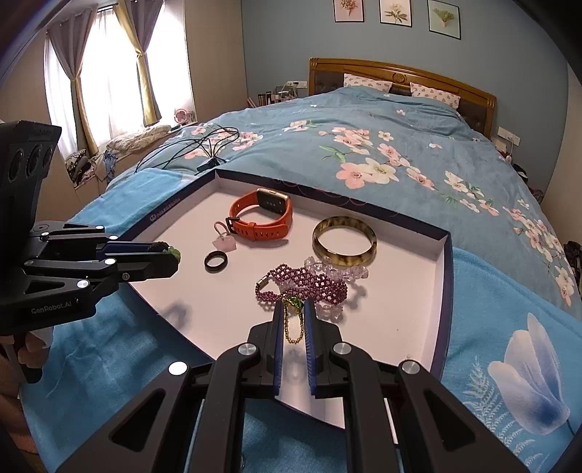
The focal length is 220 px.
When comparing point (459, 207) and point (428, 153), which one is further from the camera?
point (428, 153)

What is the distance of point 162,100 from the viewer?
1.71 meters

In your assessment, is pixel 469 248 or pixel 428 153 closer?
pixel 469 248

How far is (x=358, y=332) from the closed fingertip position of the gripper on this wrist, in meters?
0.05

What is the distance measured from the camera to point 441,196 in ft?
1.37

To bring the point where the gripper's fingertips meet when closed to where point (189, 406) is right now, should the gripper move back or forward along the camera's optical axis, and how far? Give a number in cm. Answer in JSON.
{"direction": "back", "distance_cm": 7.2}

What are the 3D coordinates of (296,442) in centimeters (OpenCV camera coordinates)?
(0.2, 11.3, 9.7)

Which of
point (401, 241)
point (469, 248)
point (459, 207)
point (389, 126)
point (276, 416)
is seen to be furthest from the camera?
point (389, 126)

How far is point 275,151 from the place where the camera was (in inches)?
19.55

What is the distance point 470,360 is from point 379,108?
4.629 ft

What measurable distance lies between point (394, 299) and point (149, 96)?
2668 mm

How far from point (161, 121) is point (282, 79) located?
143.0 centimetres

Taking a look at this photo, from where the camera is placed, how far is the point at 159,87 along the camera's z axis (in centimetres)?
157.7

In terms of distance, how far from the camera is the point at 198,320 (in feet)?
0.52

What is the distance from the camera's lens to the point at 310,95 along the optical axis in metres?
1.87

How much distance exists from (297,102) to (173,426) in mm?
1617

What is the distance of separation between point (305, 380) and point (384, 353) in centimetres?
5.7

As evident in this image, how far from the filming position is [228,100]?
214.8 cm

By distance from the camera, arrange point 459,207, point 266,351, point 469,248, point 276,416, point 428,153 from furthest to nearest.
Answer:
point 428,153 > point 459,207 > point 469,248 > point 276,416 > point 266,351

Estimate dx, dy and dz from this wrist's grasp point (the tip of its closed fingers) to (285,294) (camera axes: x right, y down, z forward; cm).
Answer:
(-0.6, -0.5, 3.6)

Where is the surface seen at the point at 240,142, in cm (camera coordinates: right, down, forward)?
(-19.7, -41.7, 76.7)

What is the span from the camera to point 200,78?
1.68 m

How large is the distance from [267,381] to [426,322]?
0.458 ft

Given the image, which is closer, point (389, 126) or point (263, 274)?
point (263, 274)

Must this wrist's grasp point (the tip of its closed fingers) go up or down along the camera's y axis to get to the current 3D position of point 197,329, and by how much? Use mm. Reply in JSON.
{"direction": "down", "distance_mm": 23}

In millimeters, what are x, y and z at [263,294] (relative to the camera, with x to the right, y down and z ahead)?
(-23, 33, 172)

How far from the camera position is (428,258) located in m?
0.19
